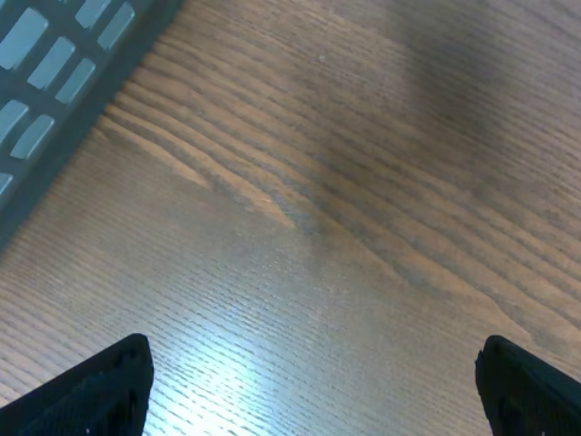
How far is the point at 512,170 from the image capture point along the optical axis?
0.244 metres

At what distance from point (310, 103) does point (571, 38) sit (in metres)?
0.181

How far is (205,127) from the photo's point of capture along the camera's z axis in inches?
10.23

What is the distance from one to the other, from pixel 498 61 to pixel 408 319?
0.179 m

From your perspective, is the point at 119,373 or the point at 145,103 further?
the point at 145,103

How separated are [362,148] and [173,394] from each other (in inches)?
7.60

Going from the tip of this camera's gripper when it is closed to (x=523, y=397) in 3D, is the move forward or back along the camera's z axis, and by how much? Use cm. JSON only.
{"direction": "back", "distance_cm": 2.3}

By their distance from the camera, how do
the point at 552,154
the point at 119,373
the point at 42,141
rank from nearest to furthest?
1. the point at 119,373
2. the point at 42,141
3. the point at 552,154

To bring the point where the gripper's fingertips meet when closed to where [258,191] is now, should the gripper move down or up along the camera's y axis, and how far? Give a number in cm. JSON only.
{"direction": "up", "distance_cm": 5.1}

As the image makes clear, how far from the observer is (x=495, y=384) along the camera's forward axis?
8.3 centimetres

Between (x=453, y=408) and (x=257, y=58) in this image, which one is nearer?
(x=453, y=408)

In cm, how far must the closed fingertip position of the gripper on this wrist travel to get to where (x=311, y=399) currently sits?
16.2

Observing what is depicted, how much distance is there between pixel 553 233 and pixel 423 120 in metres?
0.109

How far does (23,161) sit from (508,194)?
11.13 inches

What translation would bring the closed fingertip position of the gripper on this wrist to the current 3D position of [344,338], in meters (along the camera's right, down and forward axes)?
(0.029, 0.040, 0.145)

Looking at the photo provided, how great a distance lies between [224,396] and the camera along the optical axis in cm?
24.1

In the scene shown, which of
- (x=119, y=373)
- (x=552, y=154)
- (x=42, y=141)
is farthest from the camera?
(x=552, y=154)

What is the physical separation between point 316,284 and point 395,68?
150 millimetres

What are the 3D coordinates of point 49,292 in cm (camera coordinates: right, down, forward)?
(-15.2, 4.7, 25.5)

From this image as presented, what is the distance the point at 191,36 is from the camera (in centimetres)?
26.7

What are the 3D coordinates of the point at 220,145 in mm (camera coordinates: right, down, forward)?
(-45, -47, 258)

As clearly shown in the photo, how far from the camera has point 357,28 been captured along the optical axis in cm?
26.1

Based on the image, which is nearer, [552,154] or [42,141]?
[42,141]

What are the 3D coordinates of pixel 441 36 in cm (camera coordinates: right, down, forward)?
(10.1, -12.1, 25.7)

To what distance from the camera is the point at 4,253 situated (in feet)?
0.849

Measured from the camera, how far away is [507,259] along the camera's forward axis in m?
0.239

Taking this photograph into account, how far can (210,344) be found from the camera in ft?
0.804
